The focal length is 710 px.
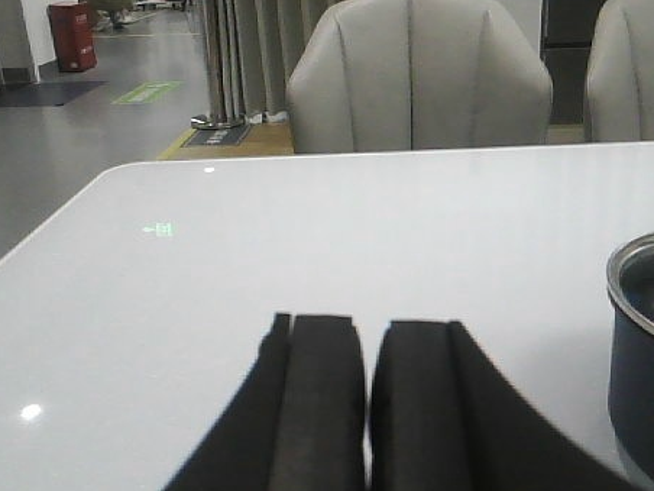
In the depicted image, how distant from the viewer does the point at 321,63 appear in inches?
49.45

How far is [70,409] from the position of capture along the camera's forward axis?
45.0cm

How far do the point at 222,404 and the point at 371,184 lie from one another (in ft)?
1.354

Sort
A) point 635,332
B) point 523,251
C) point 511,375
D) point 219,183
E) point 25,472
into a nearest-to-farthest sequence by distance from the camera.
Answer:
point 635,332 → point 25,472 → point 511,375 → point 523,251 → point 219,183

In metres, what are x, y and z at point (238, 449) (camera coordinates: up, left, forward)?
(-0.022, 0.009, 0.079)

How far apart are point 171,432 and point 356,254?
0.256 m

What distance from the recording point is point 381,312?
1.744 feet

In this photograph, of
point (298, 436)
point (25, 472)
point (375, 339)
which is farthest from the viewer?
point (375, 339)

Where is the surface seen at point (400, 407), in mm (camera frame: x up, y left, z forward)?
(-20, -9, 89)

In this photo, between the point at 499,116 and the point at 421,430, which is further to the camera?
the point at 499,116

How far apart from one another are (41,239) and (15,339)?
195mm

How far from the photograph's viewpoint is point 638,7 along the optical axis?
4.045ft

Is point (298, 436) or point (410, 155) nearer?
point (298, 436)

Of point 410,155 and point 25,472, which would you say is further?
point 410,155

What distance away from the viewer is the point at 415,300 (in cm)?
54.4

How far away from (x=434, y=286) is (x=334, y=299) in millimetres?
81

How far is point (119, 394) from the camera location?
0.461m

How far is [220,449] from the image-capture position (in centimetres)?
7.9

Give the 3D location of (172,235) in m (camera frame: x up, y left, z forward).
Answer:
(0.010, 0.148, 0.697)

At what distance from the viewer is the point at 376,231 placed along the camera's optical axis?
0.679 m

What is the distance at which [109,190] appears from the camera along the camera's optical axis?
2.725ft

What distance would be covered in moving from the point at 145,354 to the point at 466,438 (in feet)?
1.452

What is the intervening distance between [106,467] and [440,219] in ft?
1.315
